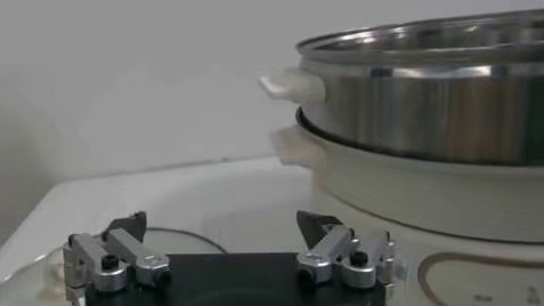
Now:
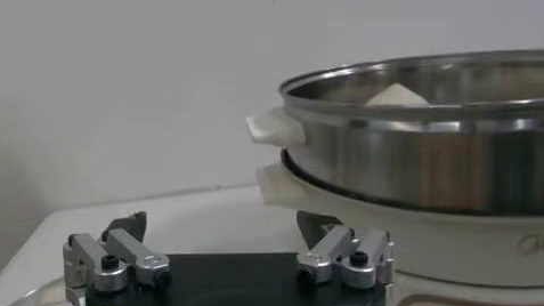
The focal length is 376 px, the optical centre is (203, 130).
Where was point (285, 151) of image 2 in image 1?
[301, 111]
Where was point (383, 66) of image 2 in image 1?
[404, 29]
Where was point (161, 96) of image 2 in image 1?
[167, 65]
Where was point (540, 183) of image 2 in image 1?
out of view
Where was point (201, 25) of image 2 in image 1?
out of view
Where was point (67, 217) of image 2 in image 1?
[72, 189]
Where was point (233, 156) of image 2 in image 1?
[240, 128]
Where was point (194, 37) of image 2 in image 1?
[202, 3]
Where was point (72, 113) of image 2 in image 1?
[76, 82]
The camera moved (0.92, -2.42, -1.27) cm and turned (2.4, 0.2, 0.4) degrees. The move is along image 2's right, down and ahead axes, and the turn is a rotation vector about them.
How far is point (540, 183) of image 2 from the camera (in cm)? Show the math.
In image 1: out of view, so can't triangulate
Depth by eye ≈ 22.0 cm
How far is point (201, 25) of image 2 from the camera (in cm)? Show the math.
In image 1: out of view, so can't triangulate
Depth by eye ≈ 64.2 cm
